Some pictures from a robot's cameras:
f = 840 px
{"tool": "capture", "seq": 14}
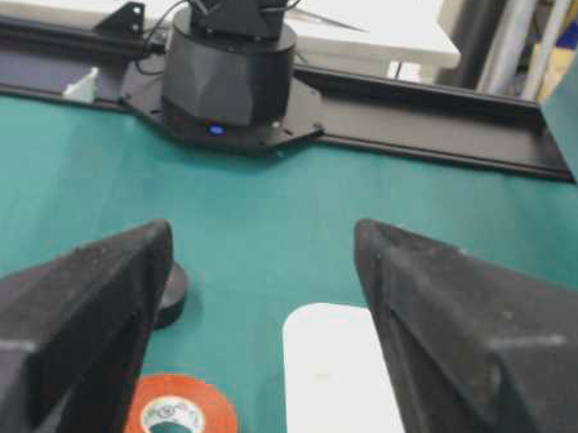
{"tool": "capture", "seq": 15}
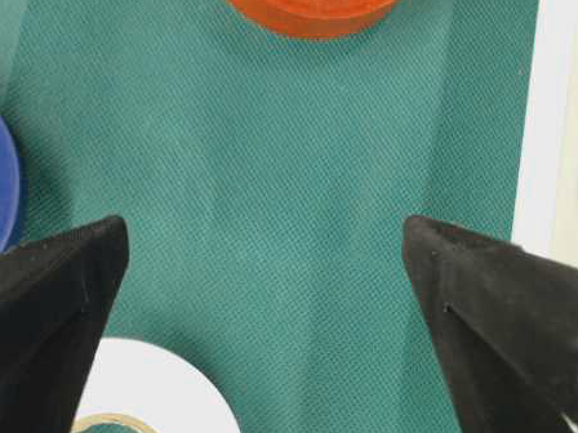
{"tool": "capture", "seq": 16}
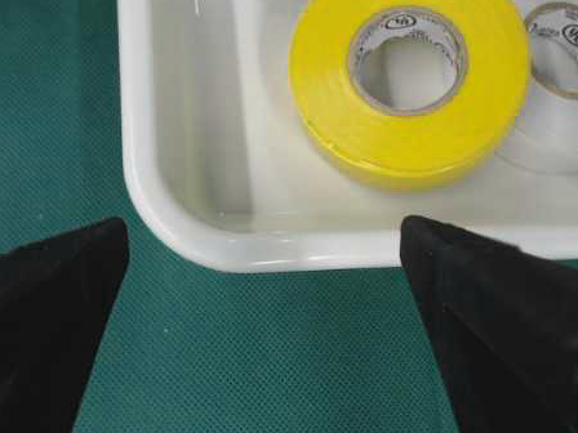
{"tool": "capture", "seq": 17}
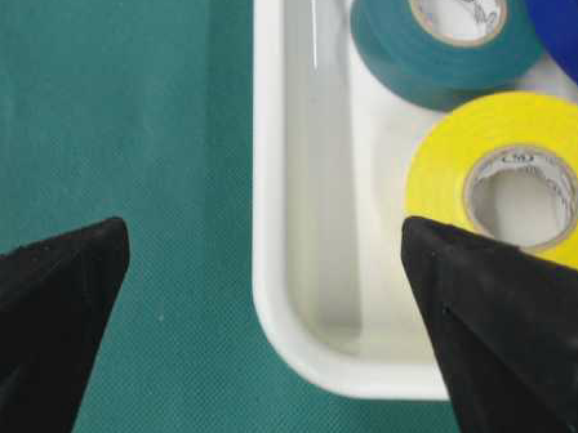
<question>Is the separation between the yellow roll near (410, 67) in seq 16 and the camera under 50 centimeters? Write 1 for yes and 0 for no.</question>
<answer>1</answer>
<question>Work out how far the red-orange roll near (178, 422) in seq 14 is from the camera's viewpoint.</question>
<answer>about 49.5 centimeters</answer>
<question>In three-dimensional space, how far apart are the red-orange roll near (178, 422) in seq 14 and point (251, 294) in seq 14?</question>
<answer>about 14.3 centimeters</answer>
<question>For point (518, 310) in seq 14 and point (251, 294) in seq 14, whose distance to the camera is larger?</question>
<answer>point (251, 294) in seq 14</answer>
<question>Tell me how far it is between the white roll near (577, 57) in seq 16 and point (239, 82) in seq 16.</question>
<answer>about 12.2 centimeters</answer>
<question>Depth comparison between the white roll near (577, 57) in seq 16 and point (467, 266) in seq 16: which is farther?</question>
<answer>the white roll near (577, 57) in seq 16</answer>
